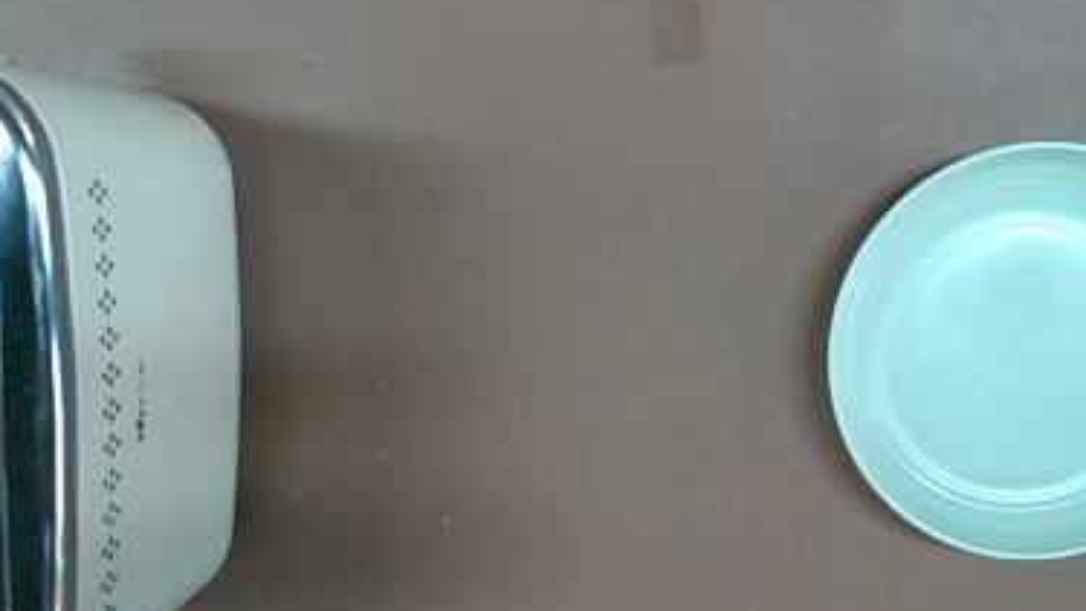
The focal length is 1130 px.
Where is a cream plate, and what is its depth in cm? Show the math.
Pixel: (1041, 319)
Edges: (1039, 143), (1039, 557)
Span in pixels = 557 - 143 = 414 px
True span ≈ 19.9 cm
Distance from the camera = focal length · true span / span in pixels = 1130 · 19.9 / 414 = 54.3 cm
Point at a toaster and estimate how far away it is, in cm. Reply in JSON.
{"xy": [10, 241], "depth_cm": 36.5}
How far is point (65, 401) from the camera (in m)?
0.378
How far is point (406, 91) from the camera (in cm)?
53.8
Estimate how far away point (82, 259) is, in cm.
38.6
